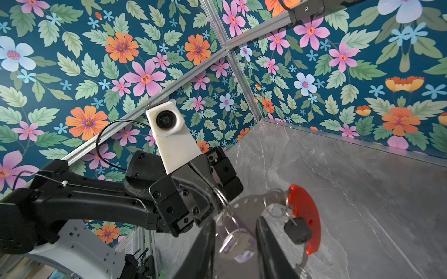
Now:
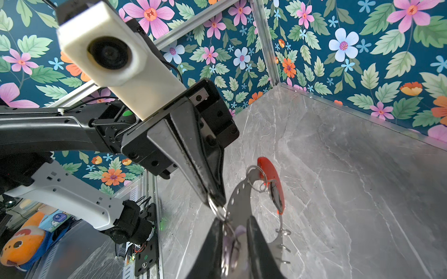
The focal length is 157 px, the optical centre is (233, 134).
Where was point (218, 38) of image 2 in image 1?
[204, 89]
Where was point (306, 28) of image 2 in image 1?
[274, 75]
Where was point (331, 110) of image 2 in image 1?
[309, 136]
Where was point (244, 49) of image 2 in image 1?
[227, 94]
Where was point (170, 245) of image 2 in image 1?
out of view
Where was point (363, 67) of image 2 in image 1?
[323, 98]
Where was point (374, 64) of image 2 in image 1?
[330, 95]
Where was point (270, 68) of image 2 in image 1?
[252, 107]
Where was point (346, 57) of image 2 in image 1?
[309, 92]
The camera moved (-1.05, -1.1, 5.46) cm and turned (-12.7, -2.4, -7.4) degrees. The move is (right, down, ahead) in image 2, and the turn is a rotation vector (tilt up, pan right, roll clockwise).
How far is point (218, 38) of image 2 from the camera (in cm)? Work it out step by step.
In image 1: (204, 89)
Lens distortion: small, but non-square pixels can throw off triangulation
Estimated depth ~ 64.7 cm
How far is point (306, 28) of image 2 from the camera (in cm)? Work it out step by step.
In image 1: (274, 75)
Lens distortion: small, but non-square pixels can throw off triangulation
Estimated depth ~ 52.4 cm
